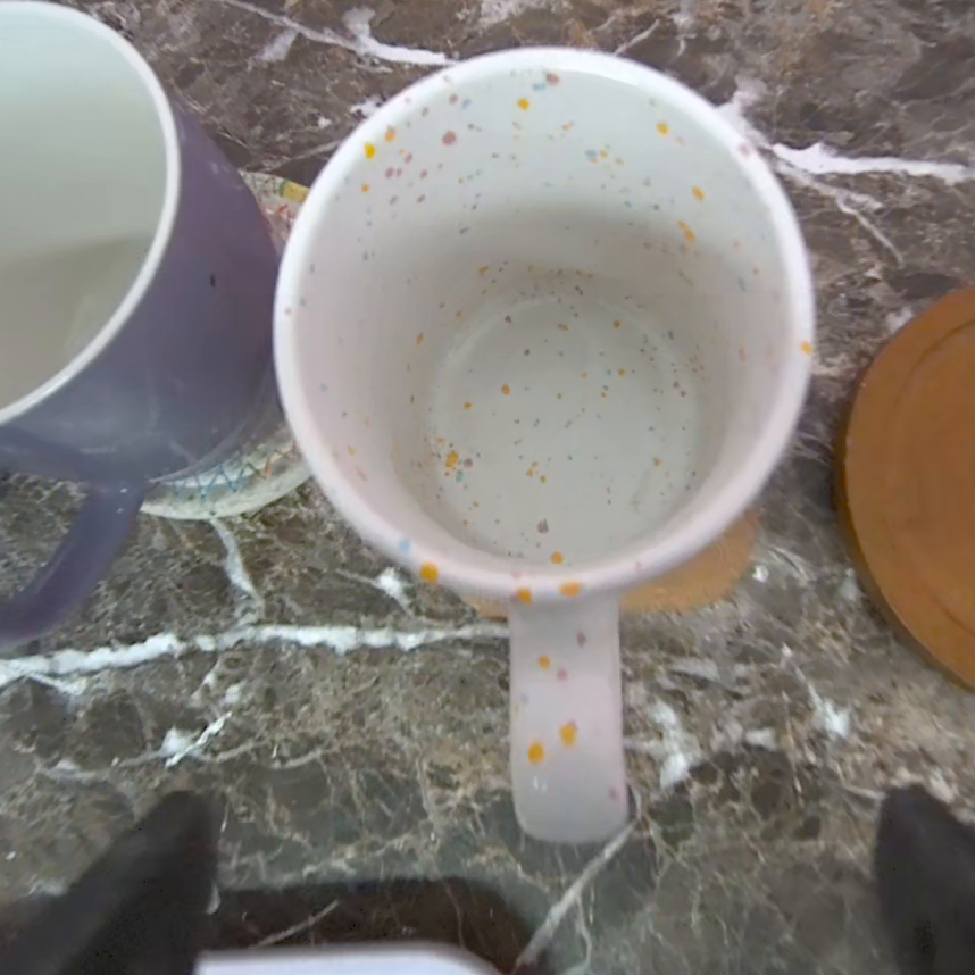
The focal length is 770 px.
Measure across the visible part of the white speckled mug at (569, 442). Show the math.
Real span ≈ 8.2 cm
Edge pixels: (276, 316), (737, 515)
Span in the image = √((737 − 276)² + (515 − 316)²) = 502 px
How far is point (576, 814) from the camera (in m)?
0.119
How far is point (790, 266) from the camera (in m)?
0.126
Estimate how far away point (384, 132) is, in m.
0.138
